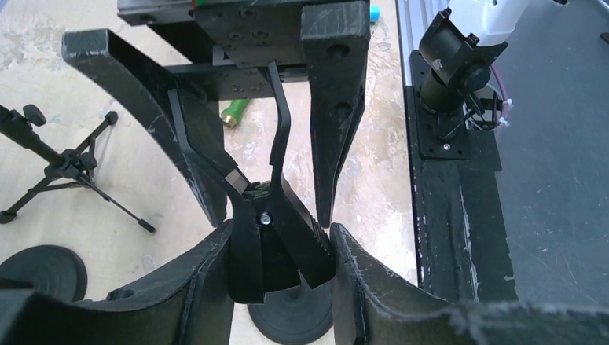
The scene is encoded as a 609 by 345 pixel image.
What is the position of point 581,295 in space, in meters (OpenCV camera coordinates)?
(0.330, 0.146, 0.397)

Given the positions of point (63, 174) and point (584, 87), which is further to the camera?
point (584, 87)

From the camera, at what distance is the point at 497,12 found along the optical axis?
34.0cm

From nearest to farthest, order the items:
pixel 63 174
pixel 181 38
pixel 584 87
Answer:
pixel 181 38, pixel 63 174, pixel 584 87

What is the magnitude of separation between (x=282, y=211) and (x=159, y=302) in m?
0.057

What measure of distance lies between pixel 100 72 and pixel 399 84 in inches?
18.96

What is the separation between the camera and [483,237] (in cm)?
42.5

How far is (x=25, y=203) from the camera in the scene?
0.422m

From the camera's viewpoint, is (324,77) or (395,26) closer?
(324,77)

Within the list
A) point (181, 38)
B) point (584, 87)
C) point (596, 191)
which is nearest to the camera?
point (181, 38)

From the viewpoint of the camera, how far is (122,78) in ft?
0.439

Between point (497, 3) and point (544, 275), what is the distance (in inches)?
12.54

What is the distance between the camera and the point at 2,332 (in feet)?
0.103

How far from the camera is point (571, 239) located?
0.427 m

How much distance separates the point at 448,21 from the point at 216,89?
12.60 inches

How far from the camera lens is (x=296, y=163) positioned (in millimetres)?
474

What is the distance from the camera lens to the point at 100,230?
42.7 centimetres

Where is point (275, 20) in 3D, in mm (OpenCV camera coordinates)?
(-10, -53, 119)

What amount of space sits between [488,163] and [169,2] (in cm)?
46.9

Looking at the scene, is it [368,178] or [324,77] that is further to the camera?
[368,178]

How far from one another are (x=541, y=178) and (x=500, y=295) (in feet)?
0.593

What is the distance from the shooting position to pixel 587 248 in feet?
1.383

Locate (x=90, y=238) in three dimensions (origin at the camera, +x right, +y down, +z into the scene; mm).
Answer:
(-270, 83, 422)
